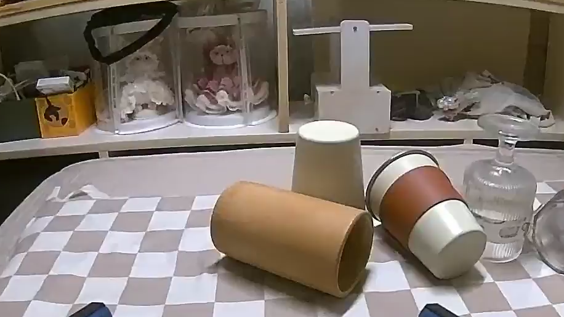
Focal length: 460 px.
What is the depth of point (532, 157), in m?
0.77
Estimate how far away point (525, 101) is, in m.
0.86
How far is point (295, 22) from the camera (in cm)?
97.7
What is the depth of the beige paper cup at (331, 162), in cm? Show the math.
Real size ≈ 6.2 cm
Edge pixels: (294, 160), (362, 165)
Apparent size = √((362 − 294)² + (165 − 160)²) = 68 px
Depth = focal length × real size / apparent size = 460 × 6.2 / 68 = 41.9 cm
